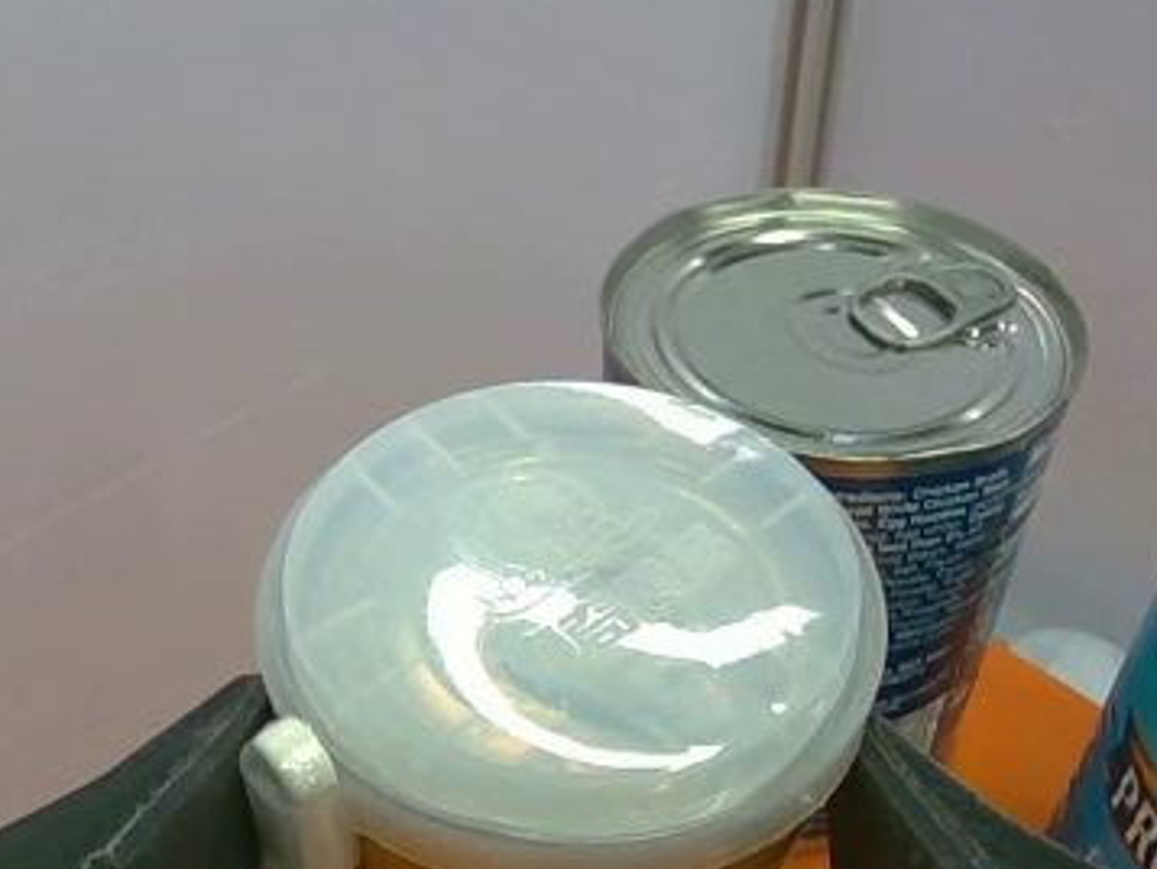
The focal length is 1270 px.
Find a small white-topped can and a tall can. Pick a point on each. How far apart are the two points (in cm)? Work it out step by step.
Small white-topped can: pixel (568, 620), depth ≈ 12.9 cm
Tall can: pixel (886, 335), depth ≈ 22.4 cm
Gap across the image ≈ 7.3 cm
Depth gap = 22.4 − 12.9 = 9.5 cm
Total distance = √(gap across the image² + depth gap²) = √(7.3² + 9.5²) = 12.0 cm
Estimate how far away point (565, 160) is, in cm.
63.6
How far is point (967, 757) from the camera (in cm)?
29.6
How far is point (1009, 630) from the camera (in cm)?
83.4
